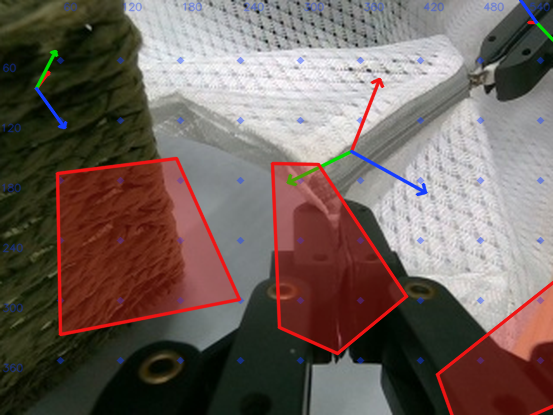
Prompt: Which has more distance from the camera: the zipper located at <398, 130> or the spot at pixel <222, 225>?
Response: spot at pixel <222, 225>

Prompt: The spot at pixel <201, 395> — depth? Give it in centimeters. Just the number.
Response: 5.8

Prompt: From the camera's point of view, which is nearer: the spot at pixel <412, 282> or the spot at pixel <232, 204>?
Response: spot at pixel <412, 282>

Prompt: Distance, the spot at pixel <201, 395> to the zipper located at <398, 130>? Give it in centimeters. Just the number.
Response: 11.7

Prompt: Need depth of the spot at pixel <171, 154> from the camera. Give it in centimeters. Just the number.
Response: 18.0

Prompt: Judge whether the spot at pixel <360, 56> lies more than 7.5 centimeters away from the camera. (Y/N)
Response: Y

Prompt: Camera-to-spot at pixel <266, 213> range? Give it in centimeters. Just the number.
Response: 17.1

